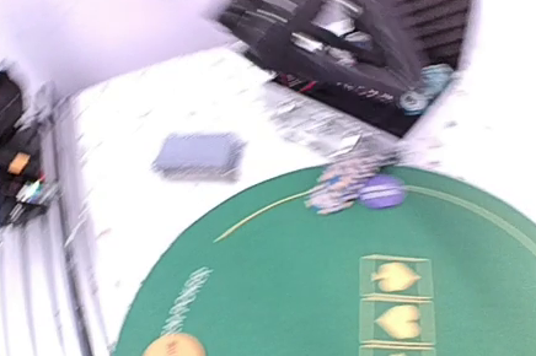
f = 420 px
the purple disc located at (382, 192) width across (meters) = 0.05
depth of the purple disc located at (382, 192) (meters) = 0.44
